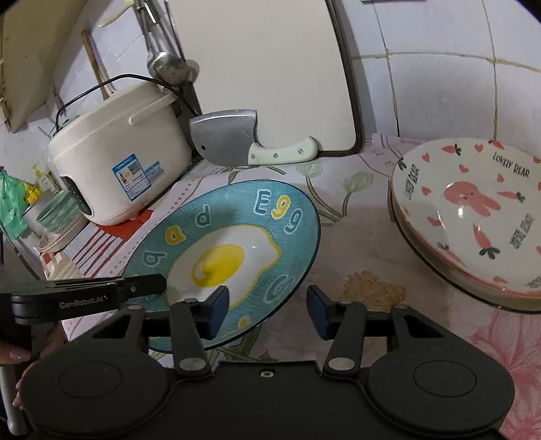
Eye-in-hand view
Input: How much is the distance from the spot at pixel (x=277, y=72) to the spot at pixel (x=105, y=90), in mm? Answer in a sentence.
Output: I'd say 564 mm.
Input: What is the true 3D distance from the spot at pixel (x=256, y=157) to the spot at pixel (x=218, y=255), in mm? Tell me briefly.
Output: Estimated: 188 mm.
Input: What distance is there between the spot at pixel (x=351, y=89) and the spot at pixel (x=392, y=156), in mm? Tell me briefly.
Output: Around 97 mm, point to point.
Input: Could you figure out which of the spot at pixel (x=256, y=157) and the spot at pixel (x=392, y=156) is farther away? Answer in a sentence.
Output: I think the spot at pixel (x=256, y=157).
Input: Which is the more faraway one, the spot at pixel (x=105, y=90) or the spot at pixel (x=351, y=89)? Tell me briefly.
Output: Looks like the spot at pixel (x=105, y=90).
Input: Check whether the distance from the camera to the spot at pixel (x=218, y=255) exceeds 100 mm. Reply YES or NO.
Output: YES
